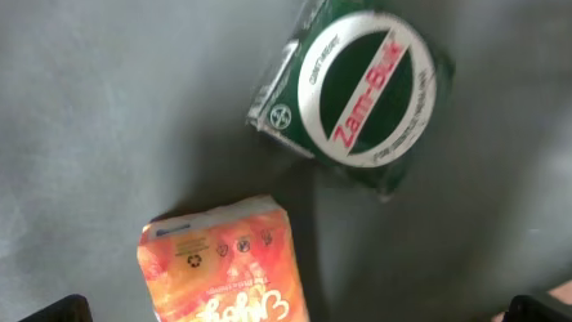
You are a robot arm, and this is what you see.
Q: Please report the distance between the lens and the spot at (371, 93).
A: 156 millimeters
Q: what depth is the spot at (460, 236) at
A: 203 millimeters
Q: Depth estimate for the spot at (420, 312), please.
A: 203 millimeters
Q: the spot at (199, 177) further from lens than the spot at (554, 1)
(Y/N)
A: N
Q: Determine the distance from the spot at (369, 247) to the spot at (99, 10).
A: 145 millimeters
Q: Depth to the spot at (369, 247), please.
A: 191 millimeters
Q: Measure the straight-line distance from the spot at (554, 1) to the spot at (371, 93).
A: 115 millimeters
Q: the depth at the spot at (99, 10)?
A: 147 millimeters
